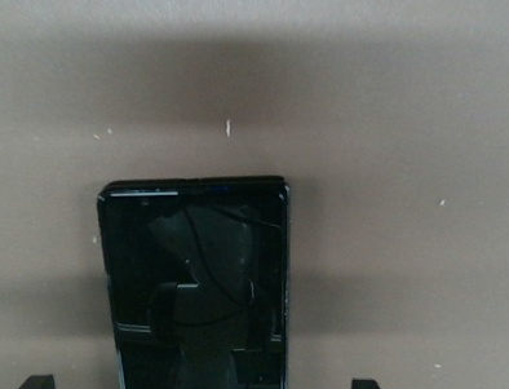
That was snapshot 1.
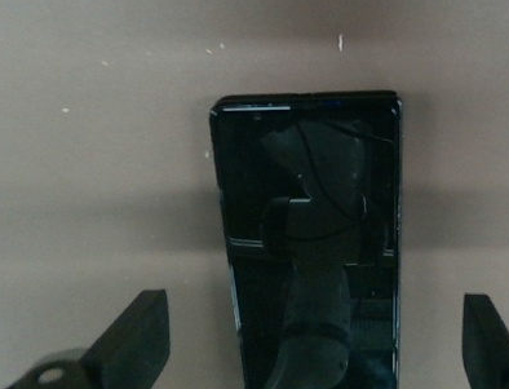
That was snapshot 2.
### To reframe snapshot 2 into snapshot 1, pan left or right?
right

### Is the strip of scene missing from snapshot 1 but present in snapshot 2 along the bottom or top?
bottom

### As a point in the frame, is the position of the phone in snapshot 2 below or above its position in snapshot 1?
above

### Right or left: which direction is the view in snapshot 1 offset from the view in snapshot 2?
right

